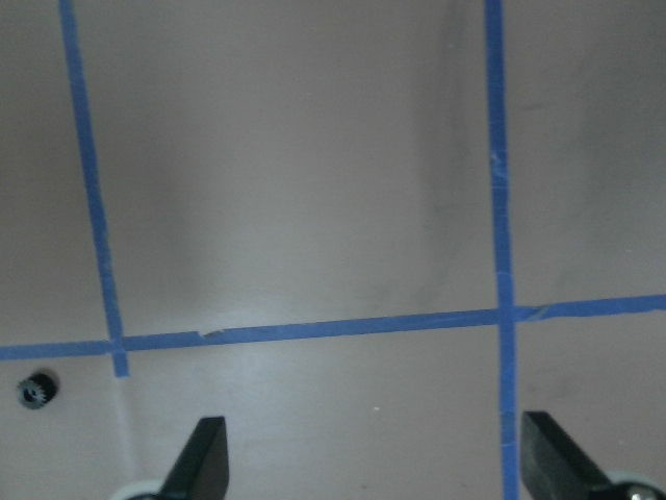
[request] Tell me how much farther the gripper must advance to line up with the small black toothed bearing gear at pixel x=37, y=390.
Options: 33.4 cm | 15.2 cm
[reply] 15.2 cm
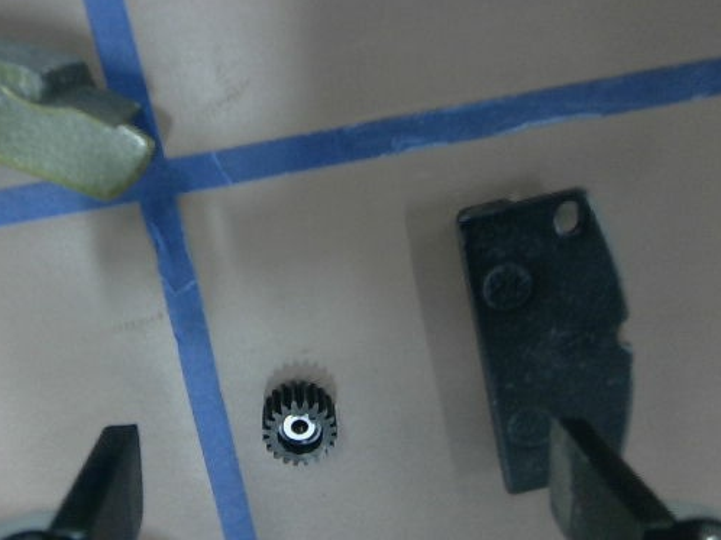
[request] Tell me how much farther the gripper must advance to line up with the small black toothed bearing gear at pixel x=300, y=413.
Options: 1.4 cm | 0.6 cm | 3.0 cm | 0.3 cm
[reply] 3.0 cm
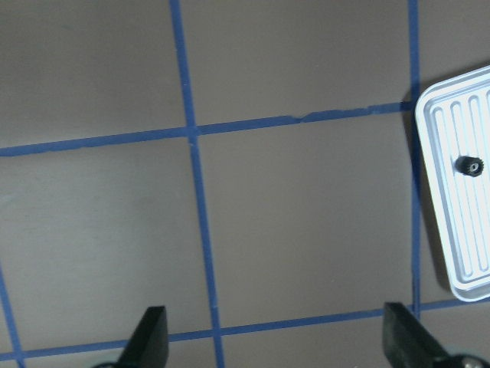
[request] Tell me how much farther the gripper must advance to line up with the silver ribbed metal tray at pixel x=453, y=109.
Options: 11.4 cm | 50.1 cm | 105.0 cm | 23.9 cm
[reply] 23.9 cm
